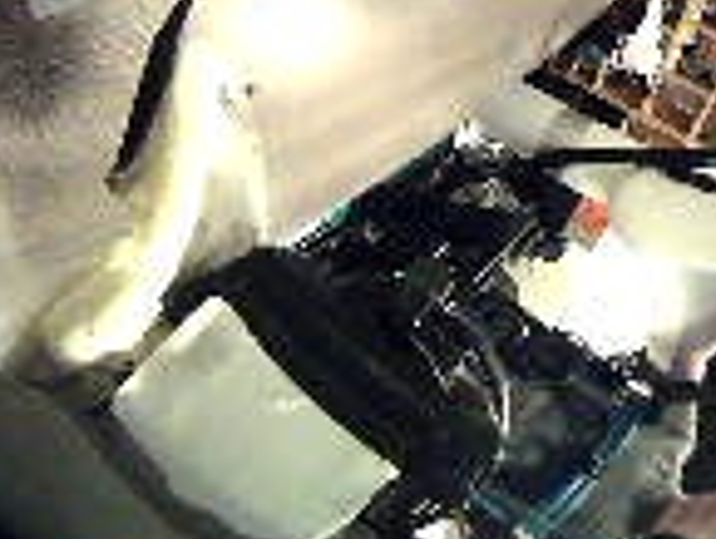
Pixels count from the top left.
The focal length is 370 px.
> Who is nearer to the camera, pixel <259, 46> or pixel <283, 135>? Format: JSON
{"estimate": "pixel <259, 46>"}
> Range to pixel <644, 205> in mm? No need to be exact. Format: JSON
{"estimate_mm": 355}
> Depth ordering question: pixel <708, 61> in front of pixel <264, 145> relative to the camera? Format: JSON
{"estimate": false}
